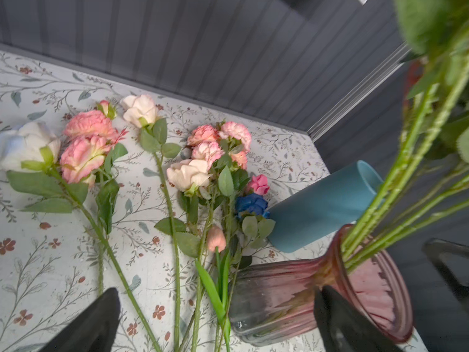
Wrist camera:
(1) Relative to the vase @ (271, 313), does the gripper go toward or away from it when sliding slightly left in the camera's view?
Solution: away from
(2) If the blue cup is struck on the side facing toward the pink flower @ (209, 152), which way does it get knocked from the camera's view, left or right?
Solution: right
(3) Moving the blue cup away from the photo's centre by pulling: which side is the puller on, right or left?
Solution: right
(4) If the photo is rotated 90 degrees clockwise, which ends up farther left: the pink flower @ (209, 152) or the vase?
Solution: the vase
